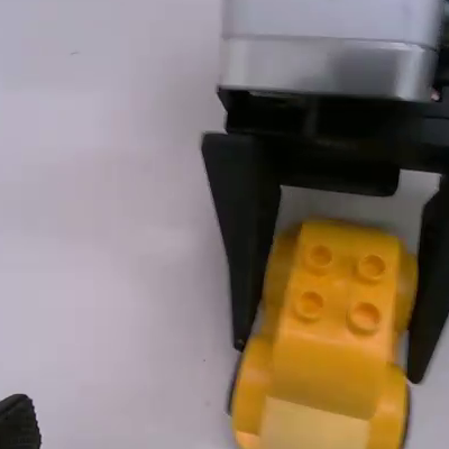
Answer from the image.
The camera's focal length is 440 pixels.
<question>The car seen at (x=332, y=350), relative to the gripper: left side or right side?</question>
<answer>Right.</answer>
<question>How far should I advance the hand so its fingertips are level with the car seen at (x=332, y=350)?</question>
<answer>~4.1 cm.</answer>
